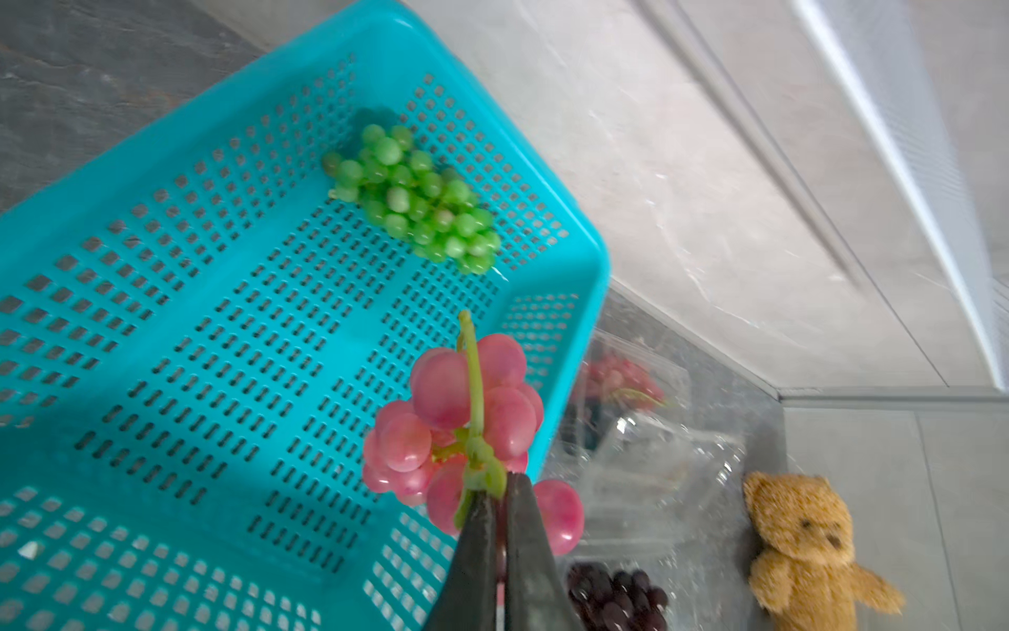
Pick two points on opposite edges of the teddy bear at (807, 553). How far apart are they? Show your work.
Real span ~ 17.1 cm
Opposite edges: (751, 589), (852, 525)
Span in pixels = sqrt((852 - 751)**2 + (589 - 525)**2) = 120 px
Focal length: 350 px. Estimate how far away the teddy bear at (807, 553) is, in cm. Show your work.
Depth = focal length * real span / span in pixels = 350 * 17.1 / 120 = 49.9 cm
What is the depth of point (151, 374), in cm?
20.9
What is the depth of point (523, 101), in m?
0.306
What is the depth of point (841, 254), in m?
0.369
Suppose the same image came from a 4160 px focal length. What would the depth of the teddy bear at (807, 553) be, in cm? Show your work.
Depth = focal length * real span / span in pixels = 4160 * 17.1 / 120 = 592.8 cm
